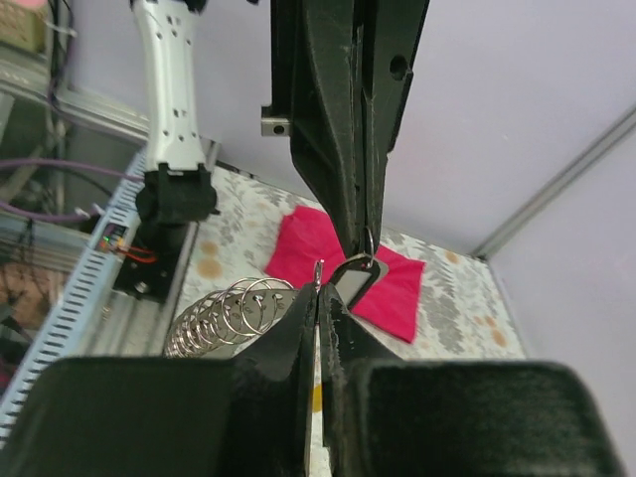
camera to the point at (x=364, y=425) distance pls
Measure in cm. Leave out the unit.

3.2

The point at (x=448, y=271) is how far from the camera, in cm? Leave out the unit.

88.8

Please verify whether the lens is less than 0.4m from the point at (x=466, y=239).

no

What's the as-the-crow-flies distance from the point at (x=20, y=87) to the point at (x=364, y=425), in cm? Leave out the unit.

86.5

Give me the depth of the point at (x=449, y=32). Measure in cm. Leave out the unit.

66.0

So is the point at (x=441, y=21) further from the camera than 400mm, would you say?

yes

